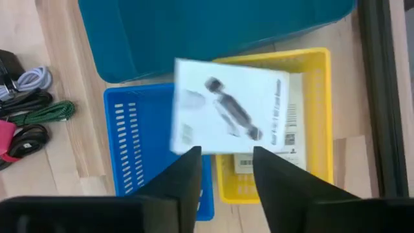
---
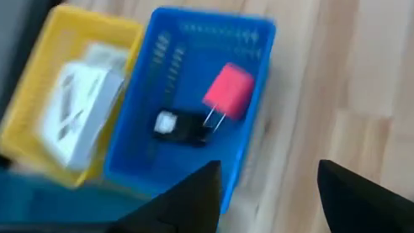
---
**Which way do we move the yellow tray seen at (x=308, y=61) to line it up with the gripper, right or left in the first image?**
left

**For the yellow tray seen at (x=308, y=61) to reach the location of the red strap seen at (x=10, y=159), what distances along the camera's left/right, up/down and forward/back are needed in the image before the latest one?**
390 mm to the left, then 118 mm down, then 93 mm forward

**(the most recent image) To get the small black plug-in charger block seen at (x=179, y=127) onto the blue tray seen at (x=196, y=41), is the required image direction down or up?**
up

